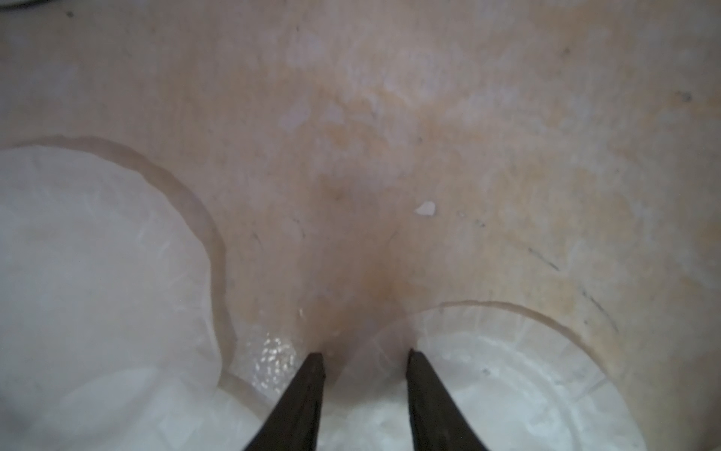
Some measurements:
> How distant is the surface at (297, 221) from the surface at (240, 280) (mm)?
The estimated distance from the surface at (297, 221) to the surface at (240, 280) is 30 mm.
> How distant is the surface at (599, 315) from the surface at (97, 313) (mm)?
The estimated distance from the surface at (599, 315) to the surface at (97, 313) is 190 mm.
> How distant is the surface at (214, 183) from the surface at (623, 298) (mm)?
The estimated distance from the surface at (214, 183) to the surface at (623, 298) is 160 mm.
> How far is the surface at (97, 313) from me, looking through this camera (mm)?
The camera sees the surface at (97, 313) at a depth of 94 mm.
